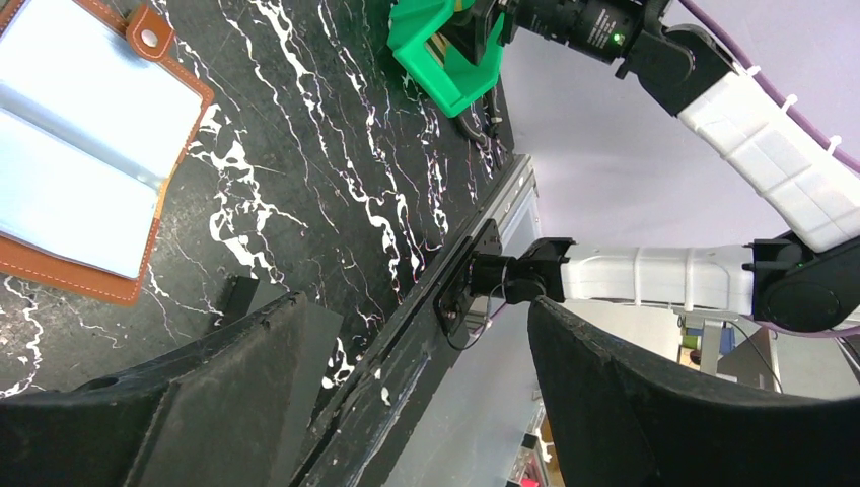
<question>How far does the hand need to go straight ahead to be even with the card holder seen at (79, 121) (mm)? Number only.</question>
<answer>117</answer>
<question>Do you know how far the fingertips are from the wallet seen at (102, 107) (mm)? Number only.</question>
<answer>218</answer>
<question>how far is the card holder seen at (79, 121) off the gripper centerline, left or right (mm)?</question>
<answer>left by 180</answer>
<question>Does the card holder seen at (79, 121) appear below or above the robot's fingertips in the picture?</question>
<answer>above</answer>
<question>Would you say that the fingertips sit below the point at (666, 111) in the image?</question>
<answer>yes</answer>
